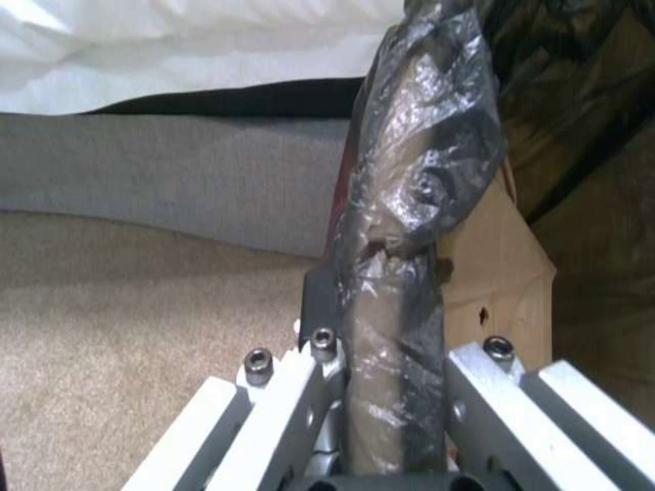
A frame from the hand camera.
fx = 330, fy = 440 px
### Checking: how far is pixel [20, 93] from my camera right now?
Roughly 11.8 inches.

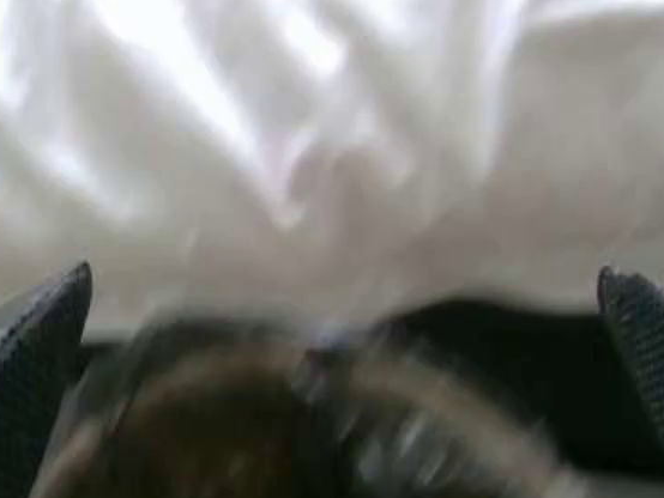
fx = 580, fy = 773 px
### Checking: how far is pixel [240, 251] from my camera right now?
Roughly 15.4 inches.

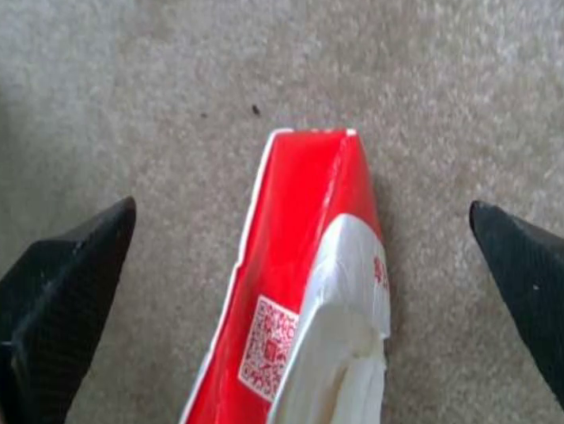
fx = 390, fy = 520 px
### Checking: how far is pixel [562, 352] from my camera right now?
Roughly 3.5 inches.

